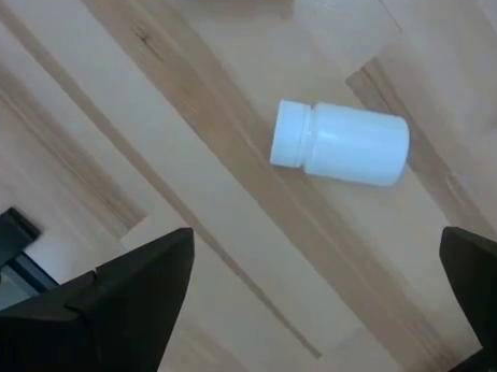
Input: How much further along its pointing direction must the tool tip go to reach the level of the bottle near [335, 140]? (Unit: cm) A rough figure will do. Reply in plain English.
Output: The fingertips would draw level with the bottle near [335, 140] after a forward move of 8 centimetres.
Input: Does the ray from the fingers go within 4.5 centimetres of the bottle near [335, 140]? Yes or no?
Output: yes
